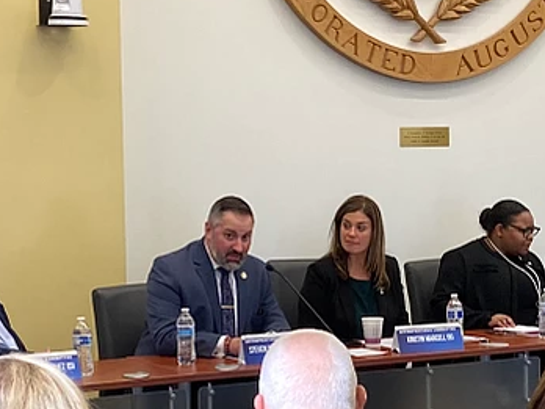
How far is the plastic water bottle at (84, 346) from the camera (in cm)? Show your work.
Edges: (80, 315), (84, 377)
Real span ~ 20.8 cm
Span in pixels = sqrt((84 - 80)**2 + (377 - 315)**2) = 62 px
Focal length ~ 1380 px
Distance = focal length * real span / span in pixels = 1380 * 20.8 / 62 = 463.0 cm
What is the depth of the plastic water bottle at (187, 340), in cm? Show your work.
Edges: (184, 307), (186, 366)
Real span ~ 20.5 cm
Span in pixels = sqrt((186 - 184)**2 + (366 - 307)**2) = 59 px
Distance = focal length * real span / span in pixels = 1380 * 20.5 / 59 = 479.5 cm
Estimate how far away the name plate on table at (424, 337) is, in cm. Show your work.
Edges: (393, 341), (464, 337)
Real span ~ 26.1 cm
Span in pixels = sqrt((464 - 393)**2 + (341 - 337)**2) = 71 px
Distance = focal length * real span / span in pixels = 1380 * 26.1 / 71 = 507.3 cm
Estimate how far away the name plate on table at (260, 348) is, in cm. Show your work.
Edges: (239, 362), (282, 333)
Real span ~ 17.7 cm
Span in pixels = sqrt((282 - 239)**2 + (362 - 333)**2) = 52 px
Distance = focal length * real span / span in pixels = 1380 * 17.7 / 52 = 469.7 cm
